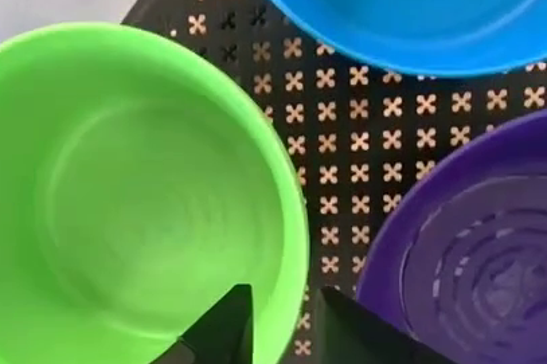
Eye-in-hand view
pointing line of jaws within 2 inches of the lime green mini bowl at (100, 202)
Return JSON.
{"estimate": false}

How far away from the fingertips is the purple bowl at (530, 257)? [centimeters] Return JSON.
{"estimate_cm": 10.5}

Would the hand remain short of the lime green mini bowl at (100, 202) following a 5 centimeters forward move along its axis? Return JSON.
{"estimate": true}

